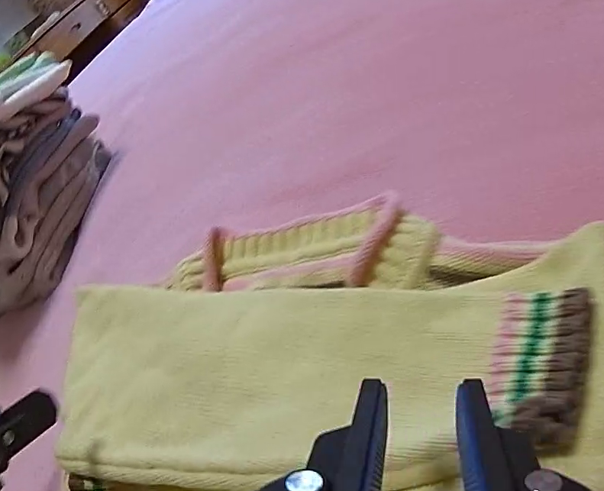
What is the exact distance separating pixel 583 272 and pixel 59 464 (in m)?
0.29

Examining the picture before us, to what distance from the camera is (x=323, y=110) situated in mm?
356

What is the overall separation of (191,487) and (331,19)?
1.533 feet

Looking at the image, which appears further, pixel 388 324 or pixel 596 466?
pixel 388 324

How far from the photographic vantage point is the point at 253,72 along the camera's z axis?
1.554ft

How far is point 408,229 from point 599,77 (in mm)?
172

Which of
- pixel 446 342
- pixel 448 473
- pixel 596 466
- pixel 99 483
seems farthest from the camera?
pixel 99 483

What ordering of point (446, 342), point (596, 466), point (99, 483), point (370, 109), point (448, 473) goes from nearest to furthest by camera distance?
point (596, 466) → point (448, 473) → point (446, 342) → point (99, 483) → point (370, 109)

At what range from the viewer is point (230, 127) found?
41.5 cm

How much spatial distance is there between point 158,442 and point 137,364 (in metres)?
0.06

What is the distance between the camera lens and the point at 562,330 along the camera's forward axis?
0.460 feet

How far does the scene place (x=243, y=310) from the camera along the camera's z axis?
23.2 cm

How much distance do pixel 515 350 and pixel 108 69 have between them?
104.3 centimetres

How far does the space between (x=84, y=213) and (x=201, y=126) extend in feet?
0.57

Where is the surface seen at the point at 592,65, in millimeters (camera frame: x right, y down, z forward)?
(186, -126, 250)

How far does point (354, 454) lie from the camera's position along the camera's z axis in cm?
8.4

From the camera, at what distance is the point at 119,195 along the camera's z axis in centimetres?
45.3

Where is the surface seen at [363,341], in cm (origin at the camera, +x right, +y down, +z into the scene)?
(2.5, 4.0, 19.0)

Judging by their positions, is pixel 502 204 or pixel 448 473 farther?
pixel 502 204

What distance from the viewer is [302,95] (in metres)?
0.39

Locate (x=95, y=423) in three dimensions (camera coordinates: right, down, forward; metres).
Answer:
(-0.123, 0.095, 0.234)

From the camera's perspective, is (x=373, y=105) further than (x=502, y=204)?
Yes

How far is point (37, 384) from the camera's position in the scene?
338 millimetres
